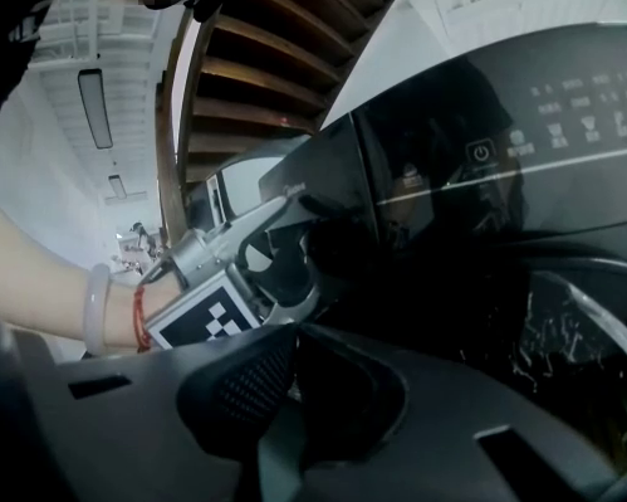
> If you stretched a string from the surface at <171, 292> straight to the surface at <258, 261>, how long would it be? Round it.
47 cm
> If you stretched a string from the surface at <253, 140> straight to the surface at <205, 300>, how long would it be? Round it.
175 cm
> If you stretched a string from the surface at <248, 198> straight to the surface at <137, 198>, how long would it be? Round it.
523 cm
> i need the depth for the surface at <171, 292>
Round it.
12 cm
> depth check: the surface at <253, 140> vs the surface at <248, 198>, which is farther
The surface at <253, 140>
